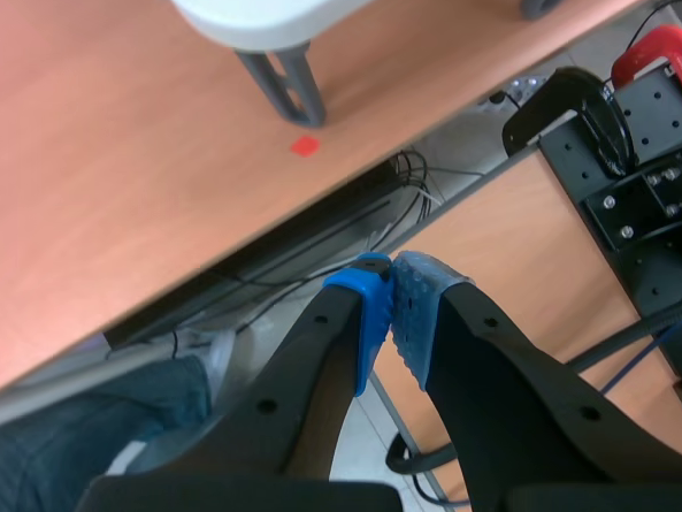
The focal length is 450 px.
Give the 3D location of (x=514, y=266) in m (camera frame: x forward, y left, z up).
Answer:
(0.410, -0.159, -0.010)

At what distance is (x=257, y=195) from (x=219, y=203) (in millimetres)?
40

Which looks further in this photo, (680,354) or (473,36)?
(473,36)

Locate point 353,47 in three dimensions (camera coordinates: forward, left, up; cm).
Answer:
(44.6, -1.3, 20.6)

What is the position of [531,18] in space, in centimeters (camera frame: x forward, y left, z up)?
(42.4, -18.2, 22.6)

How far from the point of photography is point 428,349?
111 millimetres

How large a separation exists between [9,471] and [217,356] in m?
0.474

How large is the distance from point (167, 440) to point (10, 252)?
443 millimetres

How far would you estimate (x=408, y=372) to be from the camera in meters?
0.418

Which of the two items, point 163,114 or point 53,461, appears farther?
point 53,461

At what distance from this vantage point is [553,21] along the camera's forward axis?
0.425 metres

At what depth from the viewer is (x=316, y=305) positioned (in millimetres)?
100

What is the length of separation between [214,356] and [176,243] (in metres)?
0.735

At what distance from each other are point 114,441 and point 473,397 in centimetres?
102.4

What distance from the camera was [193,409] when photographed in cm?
108.2

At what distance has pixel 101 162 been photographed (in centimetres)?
47.6

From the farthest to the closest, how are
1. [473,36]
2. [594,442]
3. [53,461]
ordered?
1. [53,461]
2. [473,36]
3. [594,442]

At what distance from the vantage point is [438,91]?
0.436 meters

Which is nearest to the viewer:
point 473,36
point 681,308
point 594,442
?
point 594,442

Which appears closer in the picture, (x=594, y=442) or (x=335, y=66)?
(x=594, y=442)

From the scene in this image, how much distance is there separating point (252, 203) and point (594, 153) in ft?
1.059

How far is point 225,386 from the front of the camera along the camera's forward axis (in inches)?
47.58

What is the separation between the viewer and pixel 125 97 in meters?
0.473
